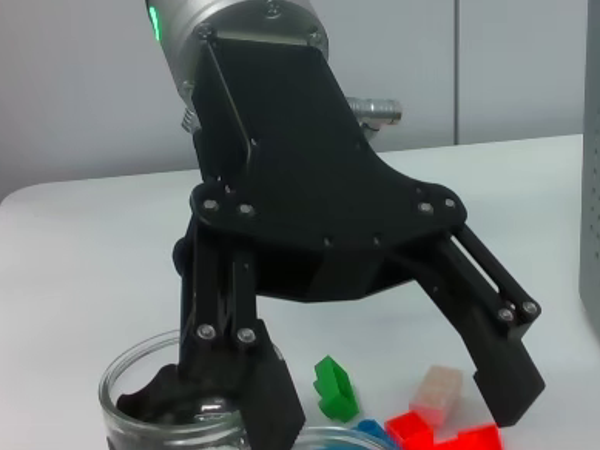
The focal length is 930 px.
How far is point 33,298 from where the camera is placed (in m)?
0.568

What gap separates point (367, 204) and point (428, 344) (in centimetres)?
20.2

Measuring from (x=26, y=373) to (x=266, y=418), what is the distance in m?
0.289

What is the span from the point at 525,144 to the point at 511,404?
1.501 ft

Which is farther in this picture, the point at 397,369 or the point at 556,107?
the point at 556,107

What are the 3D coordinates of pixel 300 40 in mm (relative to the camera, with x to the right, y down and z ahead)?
(0, -72, 362)

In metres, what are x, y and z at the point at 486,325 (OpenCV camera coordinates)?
(0.060, 0.032, 0.297)

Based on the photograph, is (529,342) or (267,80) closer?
(267,80)

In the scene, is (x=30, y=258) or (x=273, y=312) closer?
(x=273, y=312)

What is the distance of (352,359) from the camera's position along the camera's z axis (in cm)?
48.0

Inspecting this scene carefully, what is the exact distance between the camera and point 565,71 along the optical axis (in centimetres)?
72.9

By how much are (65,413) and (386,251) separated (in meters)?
0.234

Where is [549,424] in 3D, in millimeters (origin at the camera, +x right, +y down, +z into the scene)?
(113, 91, 422)

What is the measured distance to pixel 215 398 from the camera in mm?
429

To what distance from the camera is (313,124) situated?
32.3 cm

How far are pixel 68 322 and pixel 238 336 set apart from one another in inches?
12.39

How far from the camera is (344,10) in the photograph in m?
0.696

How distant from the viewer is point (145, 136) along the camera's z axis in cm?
73.1

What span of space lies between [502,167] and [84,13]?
324mm

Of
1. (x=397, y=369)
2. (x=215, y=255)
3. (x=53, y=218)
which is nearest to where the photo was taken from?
(x=215, y=255)

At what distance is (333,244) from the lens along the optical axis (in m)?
0.283

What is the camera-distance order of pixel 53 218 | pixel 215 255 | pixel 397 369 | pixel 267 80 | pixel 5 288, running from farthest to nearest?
pixel 53 218 → pixel 5 288 → pixel 397 369 → pixel 267 80 → pixel 215 255

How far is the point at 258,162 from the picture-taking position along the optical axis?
30.0cm
